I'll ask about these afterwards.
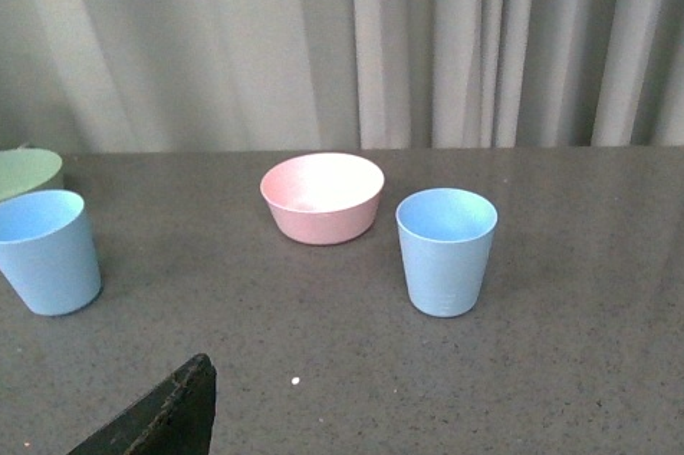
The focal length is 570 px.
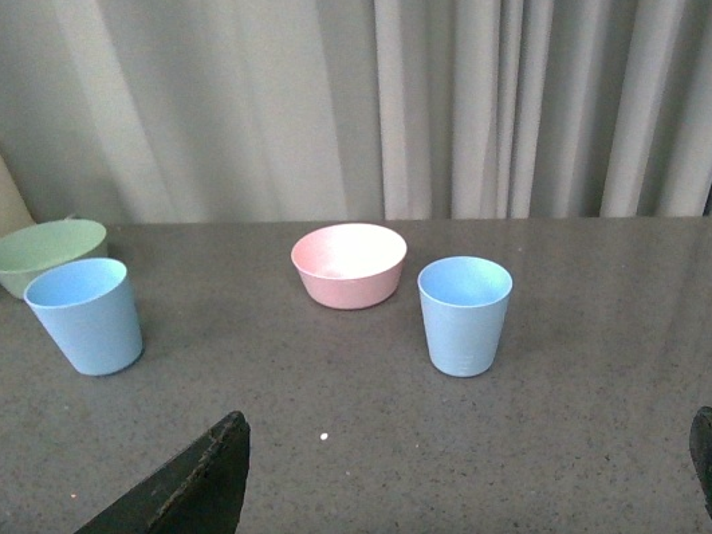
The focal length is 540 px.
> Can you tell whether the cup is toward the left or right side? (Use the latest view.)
Right.
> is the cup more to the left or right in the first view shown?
Right.
